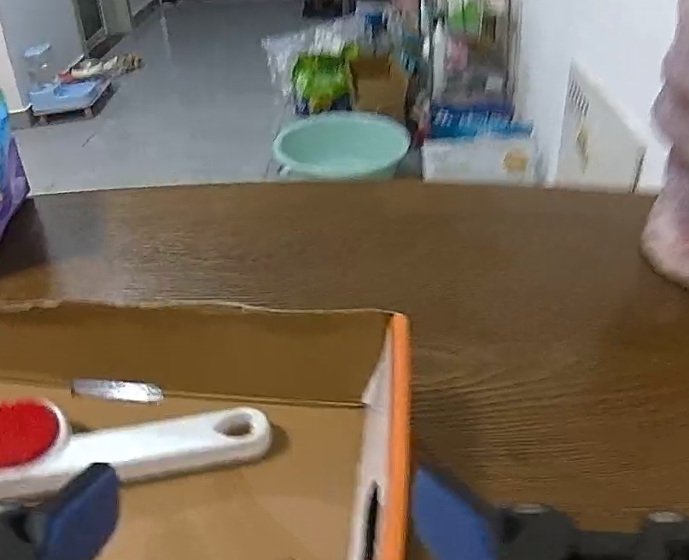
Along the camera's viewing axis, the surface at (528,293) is 41.4 cm out.
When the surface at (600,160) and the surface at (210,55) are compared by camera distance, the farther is the surface at (210,55).
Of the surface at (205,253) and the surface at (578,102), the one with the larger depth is the surface at (578,102).
